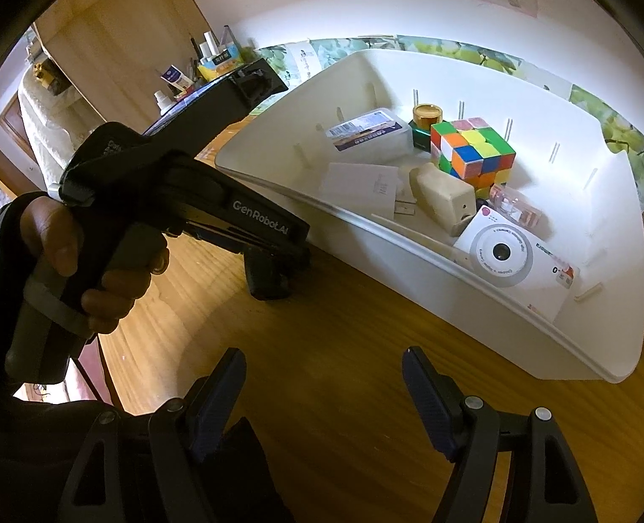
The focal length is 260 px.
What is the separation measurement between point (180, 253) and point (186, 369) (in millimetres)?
140

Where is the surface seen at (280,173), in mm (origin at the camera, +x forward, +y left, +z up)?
(249, 41, 88)

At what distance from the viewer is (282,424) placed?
162 millimetres

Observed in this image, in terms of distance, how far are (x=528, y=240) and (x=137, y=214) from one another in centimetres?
21.8

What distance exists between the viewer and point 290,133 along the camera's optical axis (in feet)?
0.774

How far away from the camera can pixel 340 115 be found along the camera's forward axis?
27.2 centimetres

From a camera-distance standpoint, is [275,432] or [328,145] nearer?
[275,432]

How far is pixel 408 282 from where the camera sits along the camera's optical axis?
14.4 centimetres

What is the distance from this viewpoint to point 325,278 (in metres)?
0.209

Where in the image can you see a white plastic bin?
(406, 279)

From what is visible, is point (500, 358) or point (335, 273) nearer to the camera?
point (500, 358)

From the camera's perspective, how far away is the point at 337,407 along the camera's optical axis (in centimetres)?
15.9

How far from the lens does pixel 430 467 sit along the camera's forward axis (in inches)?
4.72

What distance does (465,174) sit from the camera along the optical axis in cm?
16.6

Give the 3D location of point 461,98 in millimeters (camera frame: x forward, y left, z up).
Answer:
(221, -154, 187)

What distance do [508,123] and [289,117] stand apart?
0.233 metres

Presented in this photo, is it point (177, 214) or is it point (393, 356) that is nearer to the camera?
point (177, 214)

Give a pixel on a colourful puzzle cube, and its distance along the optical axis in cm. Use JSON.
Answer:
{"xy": [473, 153], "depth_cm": 15.9}

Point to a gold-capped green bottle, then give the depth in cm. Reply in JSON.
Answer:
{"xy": [427, 115], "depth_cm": 21.0}

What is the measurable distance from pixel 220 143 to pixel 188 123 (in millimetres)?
340

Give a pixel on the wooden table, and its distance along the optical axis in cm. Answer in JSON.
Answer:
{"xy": [321, 322], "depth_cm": 19.3}

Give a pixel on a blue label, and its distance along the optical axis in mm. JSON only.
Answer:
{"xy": [368, 132], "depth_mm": 229}

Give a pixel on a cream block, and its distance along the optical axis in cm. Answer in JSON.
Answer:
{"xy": [442, 199], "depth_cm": 16.5}
